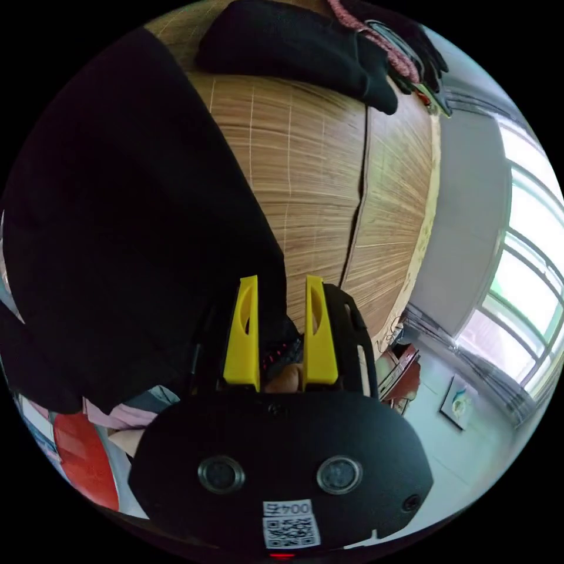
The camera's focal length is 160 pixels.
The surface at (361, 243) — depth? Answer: Looks like 39.4cm.
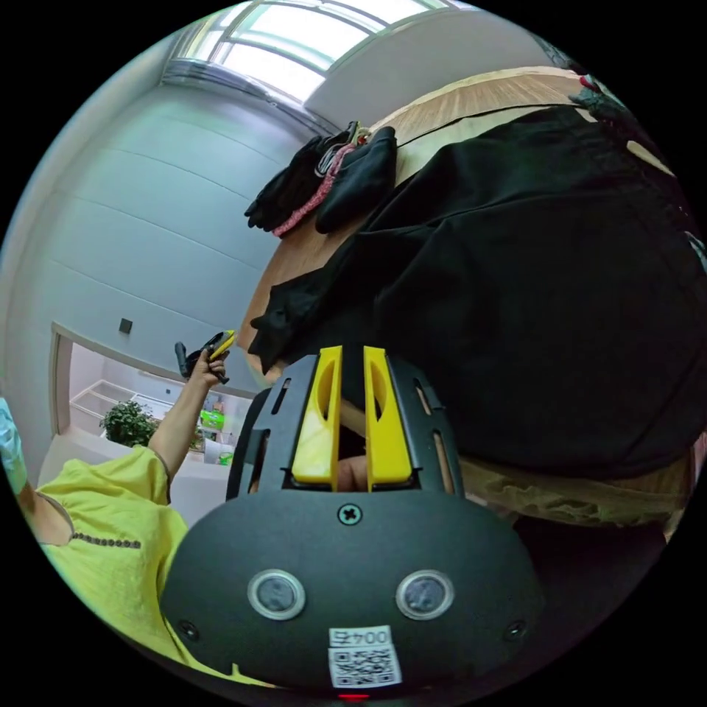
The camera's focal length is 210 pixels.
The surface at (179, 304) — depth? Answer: Looks like 114.5cm.
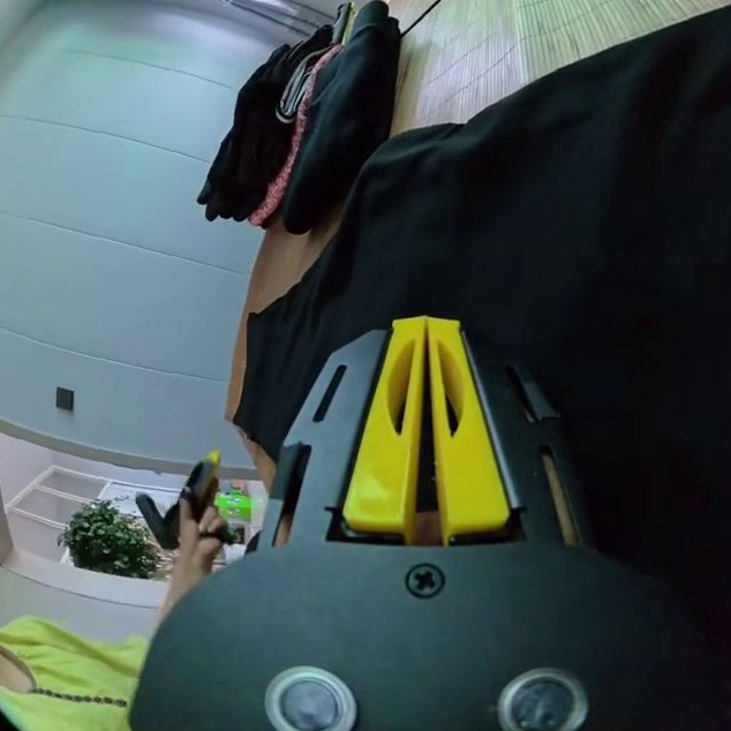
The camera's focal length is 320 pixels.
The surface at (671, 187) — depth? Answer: Looks like 7.4cm.
